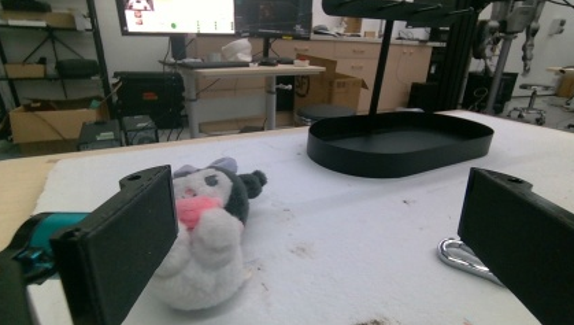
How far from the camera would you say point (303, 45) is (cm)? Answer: 259
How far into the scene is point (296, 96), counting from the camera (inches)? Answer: 104
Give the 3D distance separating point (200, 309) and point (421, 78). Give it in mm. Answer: 3582
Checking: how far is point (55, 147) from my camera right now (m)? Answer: 2.02
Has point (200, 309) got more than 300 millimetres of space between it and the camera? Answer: Nope.
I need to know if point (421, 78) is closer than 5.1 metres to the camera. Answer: Yep.
